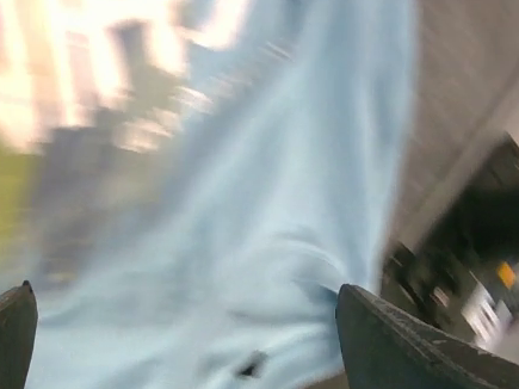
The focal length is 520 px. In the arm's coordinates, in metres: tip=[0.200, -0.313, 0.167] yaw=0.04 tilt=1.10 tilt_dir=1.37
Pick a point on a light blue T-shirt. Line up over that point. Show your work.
Light blue T-shirt: pixel (102, 119)
Where the gripper would land: (69, 308)
Gap right in the image ≈ 0.014 m
Gap up in the image ≈ 0.111 m
Image right, in the arm's axes = (cos(yaw), sin(yaw)) = (cos(0.04), sin(0.04)) = (0.999, 0.040)
Image up, in the arm's axes = (-sin(yaw), cos(yaw)) = (-0.040, 0.999)
Move = gap right * image right + gap up * image up = 0.014 * (0.999, 0.040) + 0.111 * (-0.040, 0.999) = (0.010, 0.111) m
New position = tip + move = (0.200, -0.313) + (0.010, 0.111) = (0.210, -0.202) m
Length of the move = sqrt(0.010^2 + 0.111^2) = 0.111 m
Lined up already (within 0.02 m)? 0.111 >= 0.02, so no
